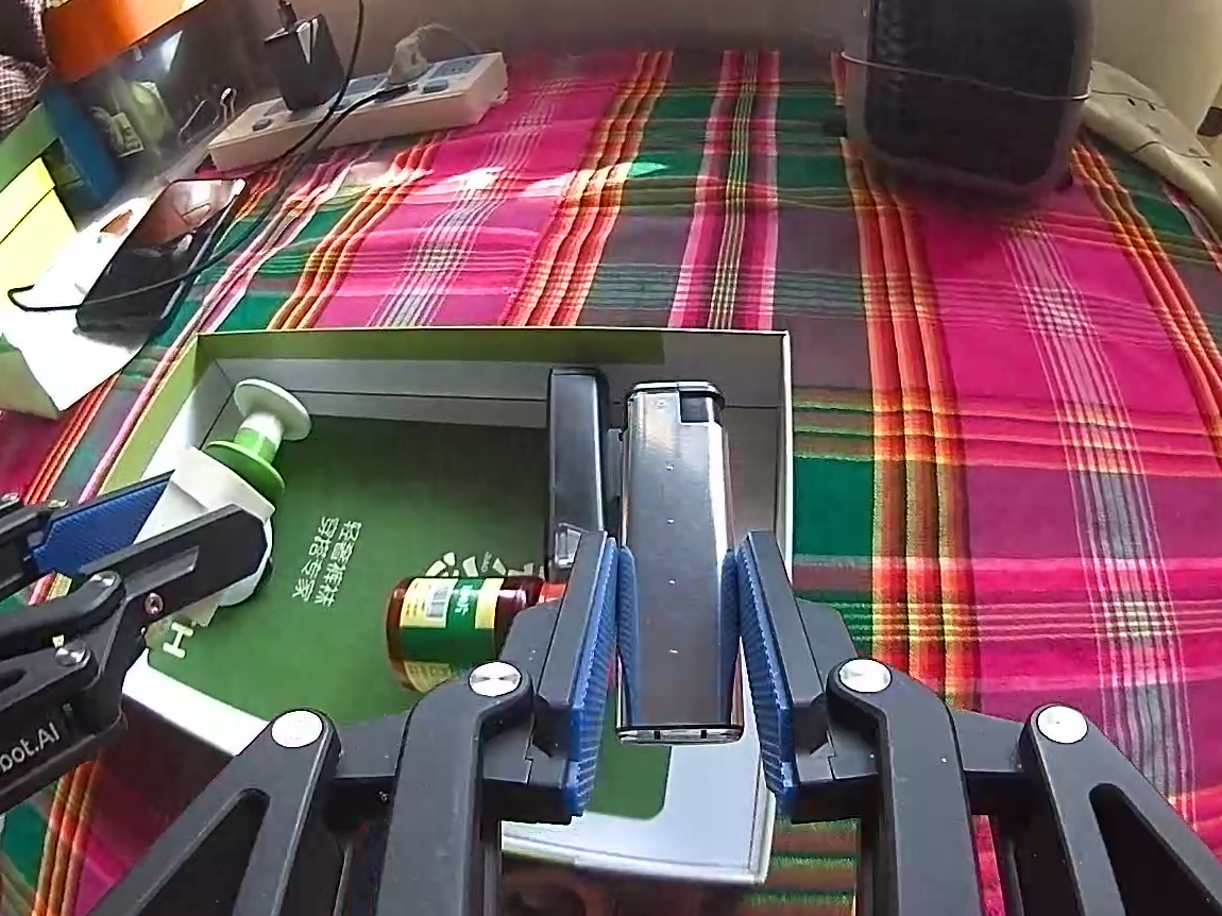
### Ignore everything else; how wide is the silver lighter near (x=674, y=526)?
Probably around 1.8 centimeters.

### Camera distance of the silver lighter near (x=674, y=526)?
12.0 centimeters.

